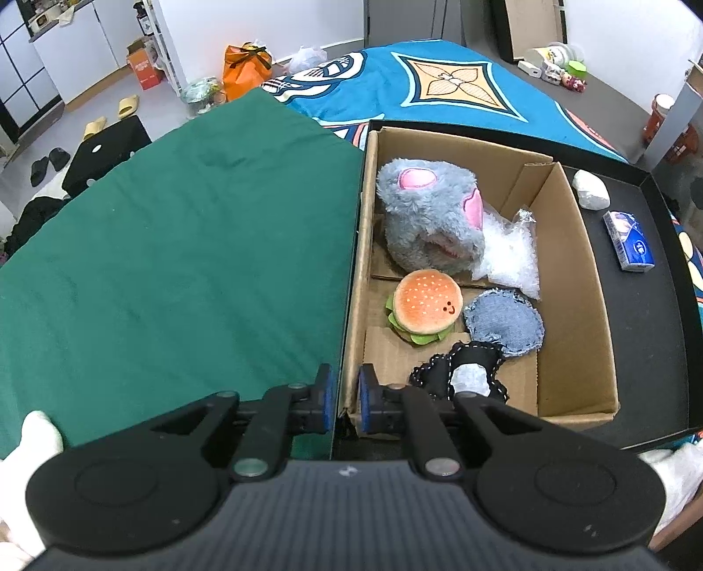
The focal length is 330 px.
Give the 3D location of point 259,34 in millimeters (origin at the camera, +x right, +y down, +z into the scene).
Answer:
(-368, -1099, 1029)

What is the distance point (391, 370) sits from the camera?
0.233 meters

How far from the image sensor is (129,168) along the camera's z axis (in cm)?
38.0

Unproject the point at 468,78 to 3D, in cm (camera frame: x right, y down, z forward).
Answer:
(20.4, -35.8, 43.1)

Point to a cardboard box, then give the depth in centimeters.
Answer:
(571,281), 19.1 centimeters

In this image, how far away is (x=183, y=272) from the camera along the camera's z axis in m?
0.301

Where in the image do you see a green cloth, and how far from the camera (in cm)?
(175, 245), 31.7 cm

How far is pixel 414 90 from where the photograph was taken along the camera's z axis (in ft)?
1.374

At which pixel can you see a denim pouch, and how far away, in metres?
(505, 323), 0.223 metres

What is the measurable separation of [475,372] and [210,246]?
0.271 metres

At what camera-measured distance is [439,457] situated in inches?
2.40

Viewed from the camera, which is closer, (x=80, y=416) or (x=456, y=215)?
(x=456, y=215)

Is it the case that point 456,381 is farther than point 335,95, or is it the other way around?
point 335,95

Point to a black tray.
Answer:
(641, 351)

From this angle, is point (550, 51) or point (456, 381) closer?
point (456, 381)

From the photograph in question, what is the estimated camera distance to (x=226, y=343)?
0.878 feet

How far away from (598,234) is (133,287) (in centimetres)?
52.3

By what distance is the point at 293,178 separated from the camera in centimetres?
34.6

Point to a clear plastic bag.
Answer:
(512,254)

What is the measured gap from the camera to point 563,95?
488 mm

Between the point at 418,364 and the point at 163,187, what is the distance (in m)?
0.364

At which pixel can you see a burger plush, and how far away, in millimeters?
(424, 307), 222 millimeters

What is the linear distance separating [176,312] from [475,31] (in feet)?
2.622
